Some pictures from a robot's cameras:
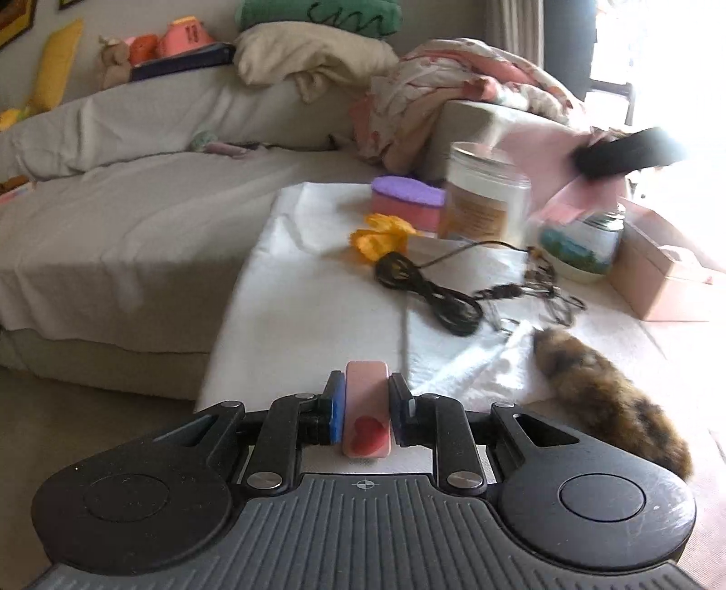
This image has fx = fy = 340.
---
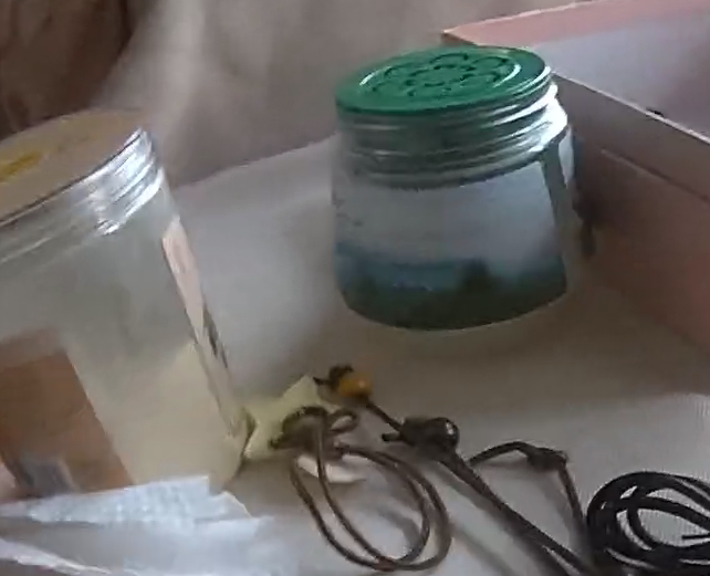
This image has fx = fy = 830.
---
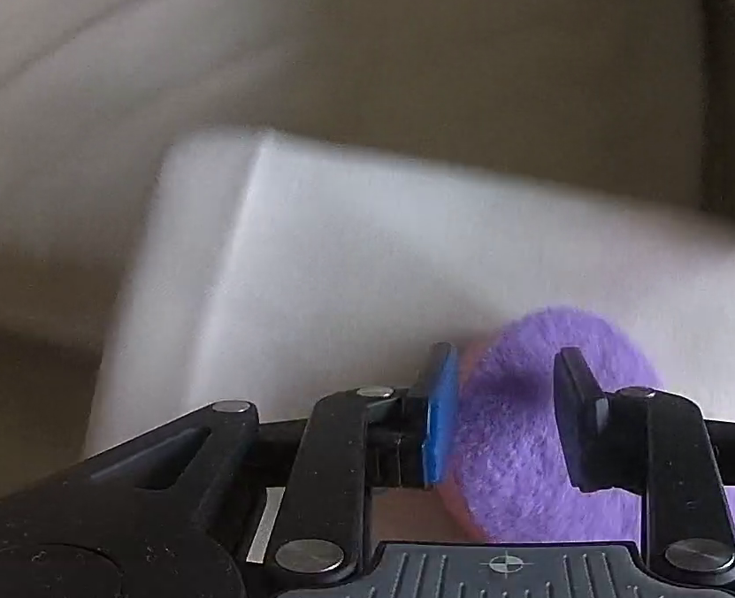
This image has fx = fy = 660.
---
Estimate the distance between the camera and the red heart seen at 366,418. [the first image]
~11.6 cm.
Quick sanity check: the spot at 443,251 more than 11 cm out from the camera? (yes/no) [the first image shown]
Yes.
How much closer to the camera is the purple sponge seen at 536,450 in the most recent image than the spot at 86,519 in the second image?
4.0 cm.
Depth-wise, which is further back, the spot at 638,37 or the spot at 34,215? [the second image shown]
The spot at 638,37.
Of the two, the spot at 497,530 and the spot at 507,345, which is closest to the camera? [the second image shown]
The spot at 497,530.
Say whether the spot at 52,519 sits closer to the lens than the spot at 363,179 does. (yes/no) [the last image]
Yes.
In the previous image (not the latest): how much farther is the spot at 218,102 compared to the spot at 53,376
~19.8 cm.
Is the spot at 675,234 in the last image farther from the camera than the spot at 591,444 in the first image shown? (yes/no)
Yes.
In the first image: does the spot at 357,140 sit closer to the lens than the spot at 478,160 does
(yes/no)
No.
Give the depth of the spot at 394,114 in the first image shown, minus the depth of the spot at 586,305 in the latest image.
44.3 cm.
